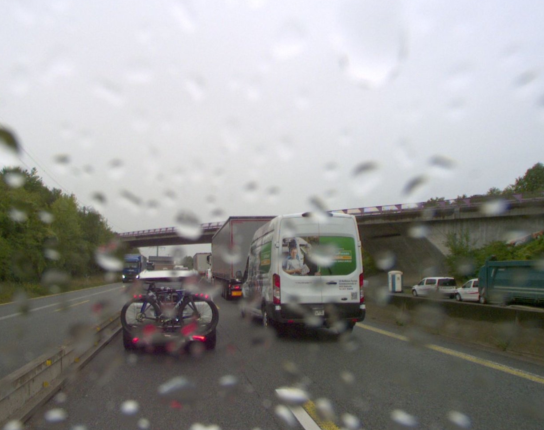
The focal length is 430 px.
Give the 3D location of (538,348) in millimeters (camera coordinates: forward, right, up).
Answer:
(8218, 4367, -2297)

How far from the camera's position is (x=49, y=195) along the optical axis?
65.8 meters

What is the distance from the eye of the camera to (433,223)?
2149 inches

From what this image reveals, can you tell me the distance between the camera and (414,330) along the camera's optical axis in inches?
448

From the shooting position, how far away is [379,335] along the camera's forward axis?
34.3 feet

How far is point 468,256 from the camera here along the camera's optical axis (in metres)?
48.6

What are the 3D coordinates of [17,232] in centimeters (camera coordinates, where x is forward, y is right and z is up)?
(3174, -2074, -122)

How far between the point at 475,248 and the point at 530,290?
4044 centimetres

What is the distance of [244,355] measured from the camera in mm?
7595

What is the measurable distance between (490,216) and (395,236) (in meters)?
12.8

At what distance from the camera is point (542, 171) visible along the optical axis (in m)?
64.9

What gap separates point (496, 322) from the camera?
937cm

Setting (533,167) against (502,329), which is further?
(533,167)

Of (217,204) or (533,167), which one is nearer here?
(217,204)

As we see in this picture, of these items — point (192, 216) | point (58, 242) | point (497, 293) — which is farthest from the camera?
point (58, 242)

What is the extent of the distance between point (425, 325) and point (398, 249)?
171ft

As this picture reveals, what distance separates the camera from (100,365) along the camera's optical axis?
7.50 m

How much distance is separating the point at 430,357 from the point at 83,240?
5145 centimetres

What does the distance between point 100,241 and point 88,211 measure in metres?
8.50

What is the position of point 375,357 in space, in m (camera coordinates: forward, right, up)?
(7.71, 1.69, -2.44)

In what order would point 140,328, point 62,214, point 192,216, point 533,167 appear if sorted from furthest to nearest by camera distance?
point 533,167 > point 62,214 > point 192,216 > point 140,328

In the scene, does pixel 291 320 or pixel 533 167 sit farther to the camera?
pixel 533 167

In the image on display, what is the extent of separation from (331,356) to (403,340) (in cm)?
168
